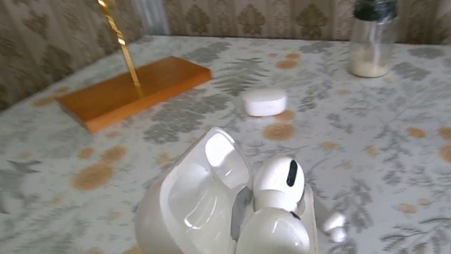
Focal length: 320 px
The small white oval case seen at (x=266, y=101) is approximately 0.04m in width.
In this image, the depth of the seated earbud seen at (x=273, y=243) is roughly 0.06m.
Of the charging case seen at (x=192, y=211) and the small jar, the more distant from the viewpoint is the small jar.
